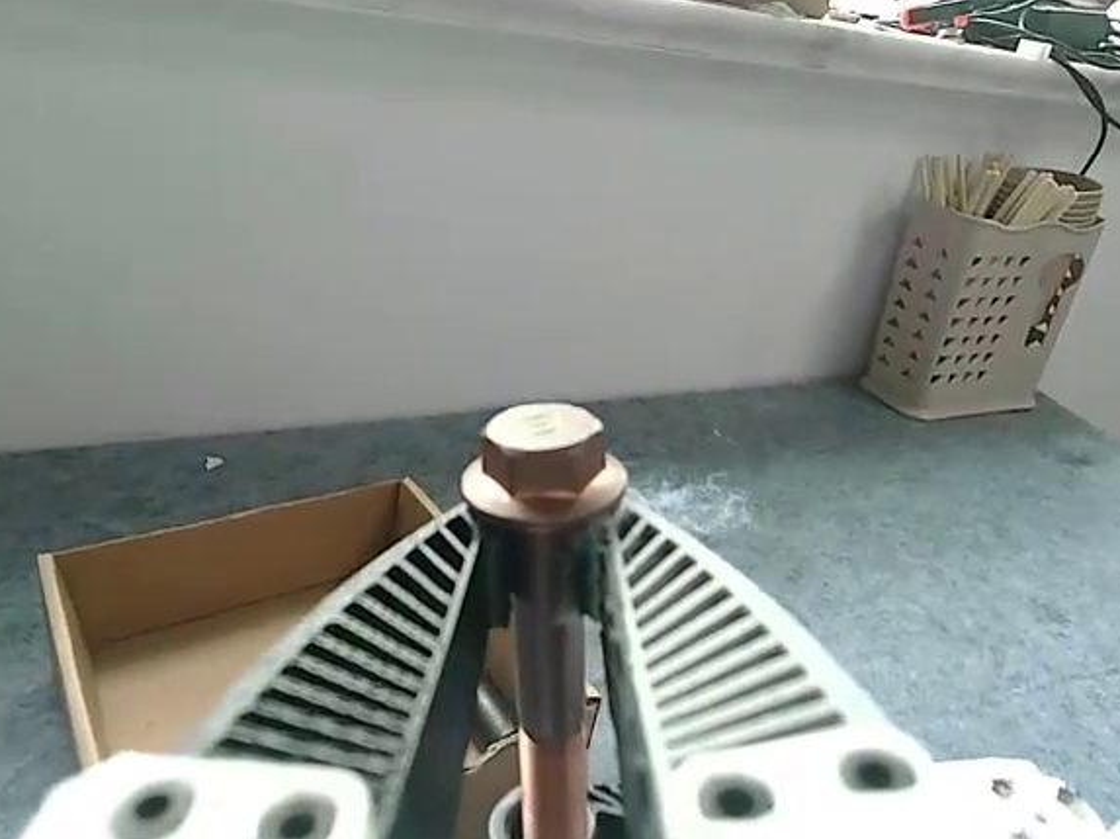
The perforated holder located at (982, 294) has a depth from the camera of 64 cm.
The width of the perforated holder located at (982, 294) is 14 cm.
